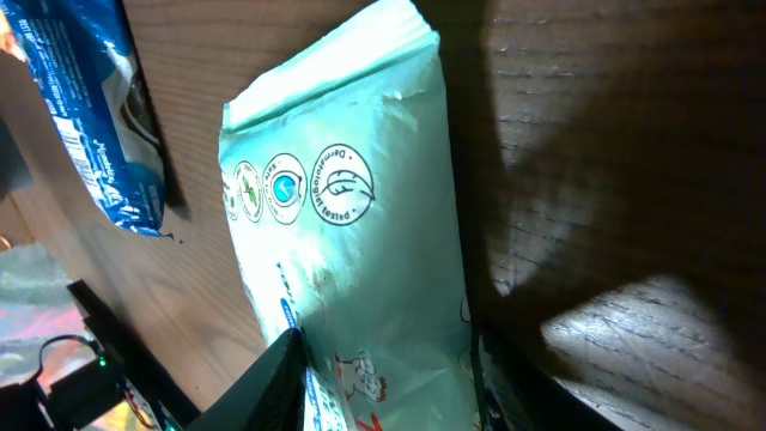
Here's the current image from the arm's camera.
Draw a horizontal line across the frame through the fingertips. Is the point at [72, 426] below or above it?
below

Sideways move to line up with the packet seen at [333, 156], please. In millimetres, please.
left 8 millimeters

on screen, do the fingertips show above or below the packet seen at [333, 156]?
below

